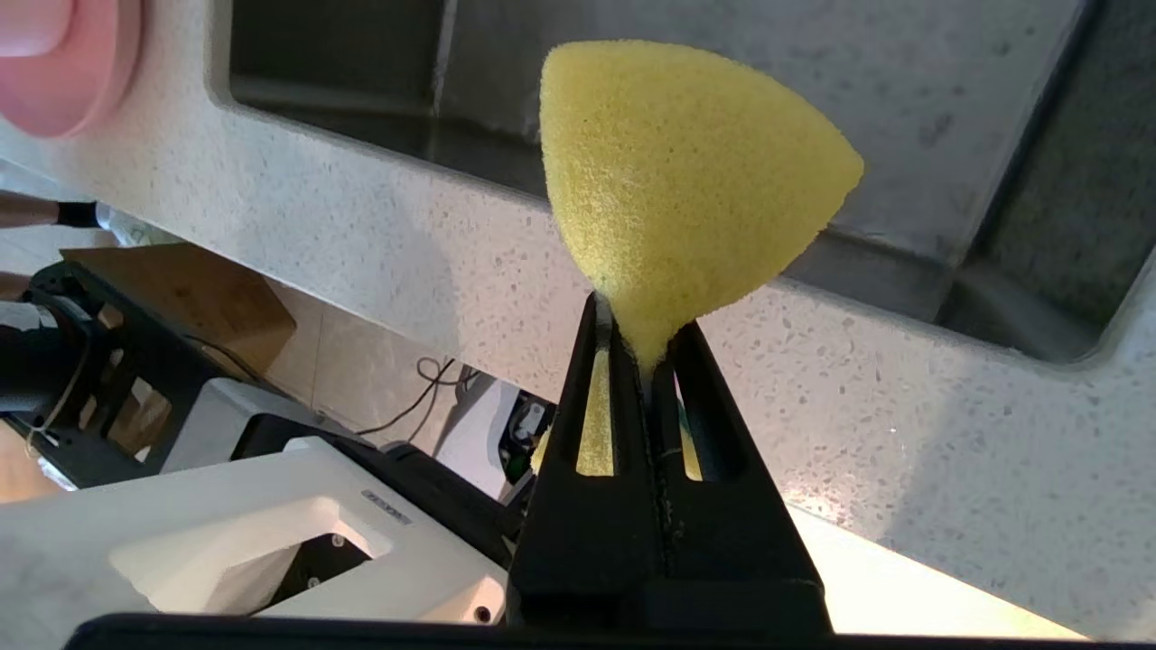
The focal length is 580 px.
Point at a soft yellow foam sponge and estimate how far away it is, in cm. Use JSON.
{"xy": [704, 172], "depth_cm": 10.1}
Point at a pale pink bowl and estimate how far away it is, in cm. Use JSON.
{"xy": [61, 87], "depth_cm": 41.3}
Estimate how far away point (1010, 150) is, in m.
0.413
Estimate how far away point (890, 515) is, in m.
0.269
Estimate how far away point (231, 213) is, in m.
0.391
